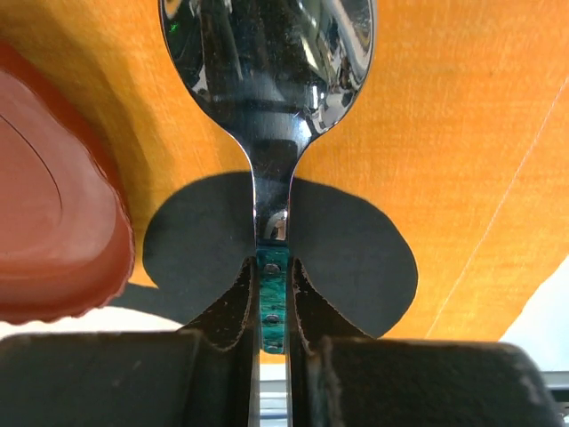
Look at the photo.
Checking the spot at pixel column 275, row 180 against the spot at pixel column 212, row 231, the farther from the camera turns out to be the spot at pixel column 212, row 231.
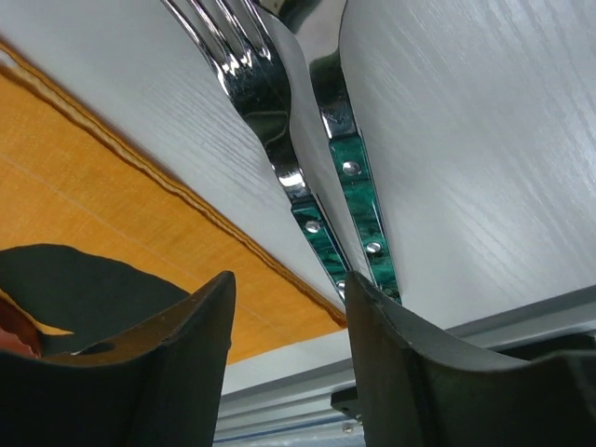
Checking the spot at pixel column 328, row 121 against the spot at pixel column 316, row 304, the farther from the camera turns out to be the spot at pixel column 316, row 304.
